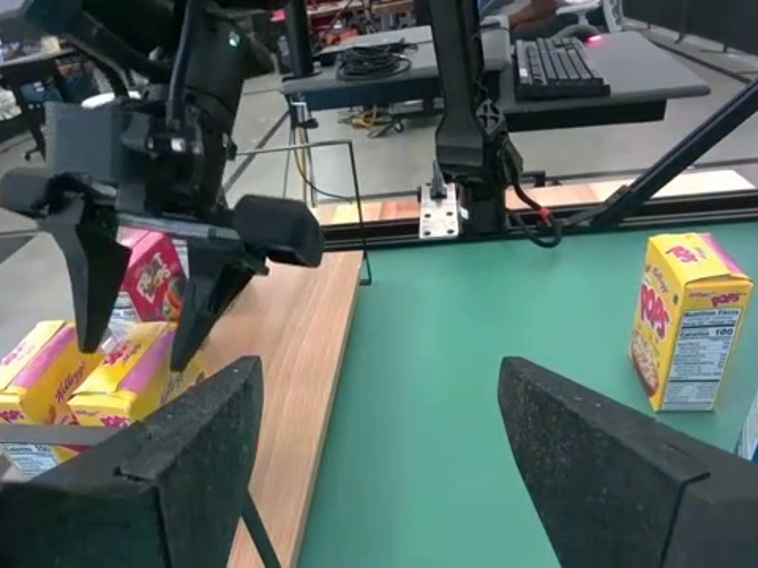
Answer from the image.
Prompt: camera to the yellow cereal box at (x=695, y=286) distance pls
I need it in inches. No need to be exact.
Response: 13

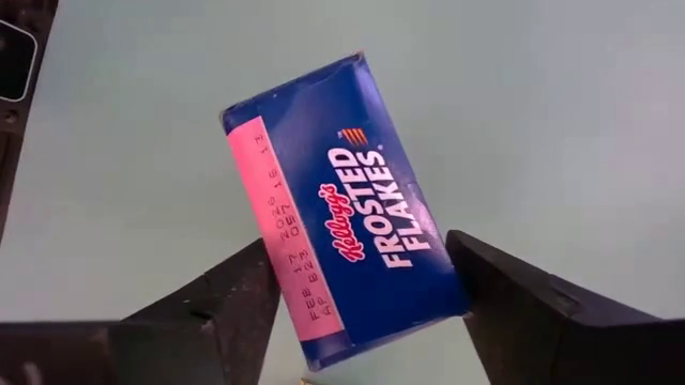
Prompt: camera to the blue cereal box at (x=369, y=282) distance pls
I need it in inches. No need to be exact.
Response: 3

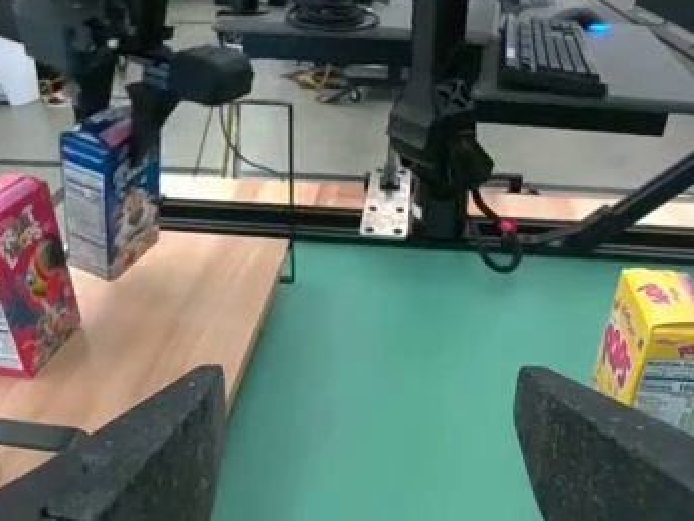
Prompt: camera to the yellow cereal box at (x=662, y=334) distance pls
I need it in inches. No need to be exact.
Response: 15

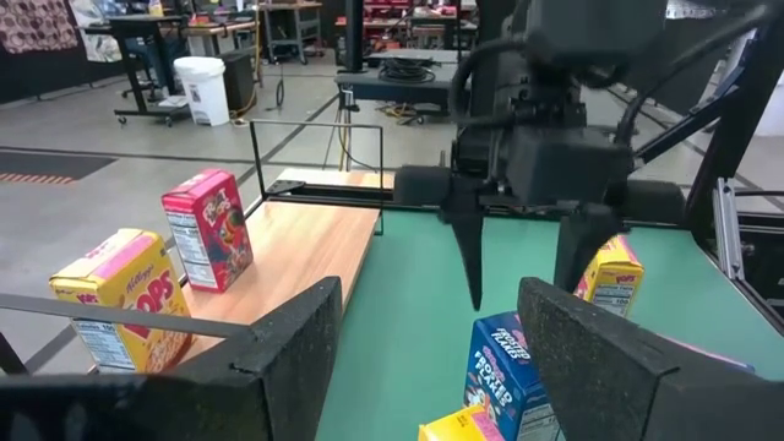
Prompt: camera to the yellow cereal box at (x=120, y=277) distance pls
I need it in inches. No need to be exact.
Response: 12

